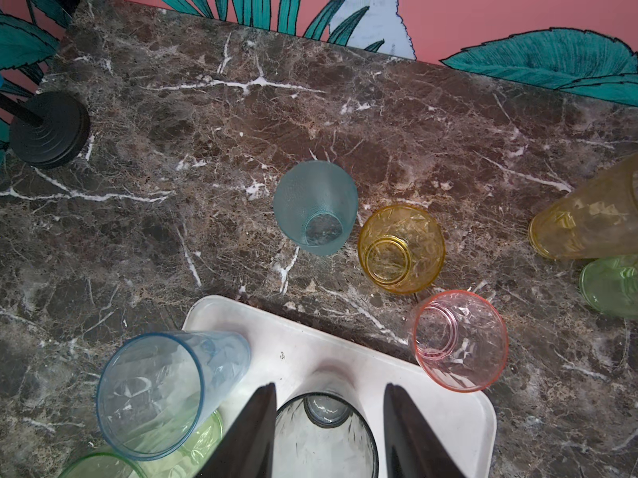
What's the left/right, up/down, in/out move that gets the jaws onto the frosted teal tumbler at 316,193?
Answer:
left by 1.2 centimetres, up by 1.6 centimetres, forward by 18.3 centimetres
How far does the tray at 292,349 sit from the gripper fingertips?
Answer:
approximately 25.2 centimetres
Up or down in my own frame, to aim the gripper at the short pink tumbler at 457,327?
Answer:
down
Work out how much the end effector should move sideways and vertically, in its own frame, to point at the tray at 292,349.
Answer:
left by 4.5 centimetres, down by 16.9 centimetres
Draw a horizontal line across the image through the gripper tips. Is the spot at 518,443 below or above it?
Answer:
below
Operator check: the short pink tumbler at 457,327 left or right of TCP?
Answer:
right
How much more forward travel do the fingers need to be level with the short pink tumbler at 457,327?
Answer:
approximately 19.2 centimetres
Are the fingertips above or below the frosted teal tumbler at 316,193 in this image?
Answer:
below
